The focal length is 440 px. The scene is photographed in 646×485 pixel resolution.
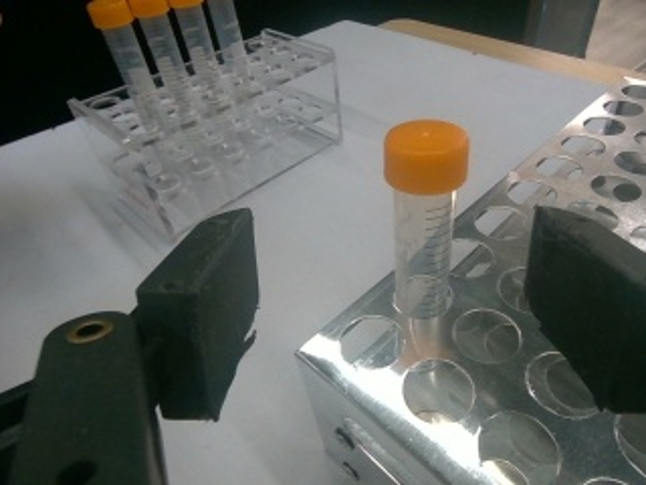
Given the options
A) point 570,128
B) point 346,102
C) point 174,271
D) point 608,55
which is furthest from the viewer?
point 608,55

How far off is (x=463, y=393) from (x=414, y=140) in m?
0.067

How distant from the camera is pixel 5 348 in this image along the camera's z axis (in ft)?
0.789

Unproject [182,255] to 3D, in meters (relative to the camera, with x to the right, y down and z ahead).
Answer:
(-0.026, 0.002, 0.083)

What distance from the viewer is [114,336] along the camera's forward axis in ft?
0.227

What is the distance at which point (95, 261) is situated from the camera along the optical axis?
28.1 centimetres

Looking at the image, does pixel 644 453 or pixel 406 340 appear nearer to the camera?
pixel 644 453

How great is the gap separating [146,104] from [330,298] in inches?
6.53

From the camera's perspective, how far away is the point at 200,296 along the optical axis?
0.240 ft

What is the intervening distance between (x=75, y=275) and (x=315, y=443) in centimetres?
18.2

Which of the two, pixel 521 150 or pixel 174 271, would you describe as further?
pixel 521 150

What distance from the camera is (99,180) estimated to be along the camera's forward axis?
13.73 inches

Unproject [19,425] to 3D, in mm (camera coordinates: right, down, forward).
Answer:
(-42, 25, 65)

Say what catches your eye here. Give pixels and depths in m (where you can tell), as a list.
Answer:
- clear rack (227, 130)
- metal rack (640, 203): 0.156 m

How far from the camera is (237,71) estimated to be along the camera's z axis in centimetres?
30.5

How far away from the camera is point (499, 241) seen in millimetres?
151

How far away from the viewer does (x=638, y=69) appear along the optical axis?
6.248 feet

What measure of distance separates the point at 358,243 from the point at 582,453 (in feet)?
0.588
